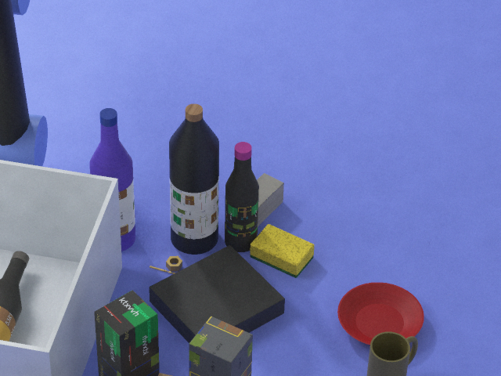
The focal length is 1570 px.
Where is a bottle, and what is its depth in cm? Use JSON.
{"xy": [241, 201], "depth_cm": 278.9}
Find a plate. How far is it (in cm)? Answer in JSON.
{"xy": [380, 311], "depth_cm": 277.3}
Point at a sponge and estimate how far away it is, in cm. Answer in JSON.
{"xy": [282, 251], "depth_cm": 283.4}
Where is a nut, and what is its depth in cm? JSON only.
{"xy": [174, 260], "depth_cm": 284.9}
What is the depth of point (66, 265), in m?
2.840
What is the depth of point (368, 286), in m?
2.792
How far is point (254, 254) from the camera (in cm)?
285.6
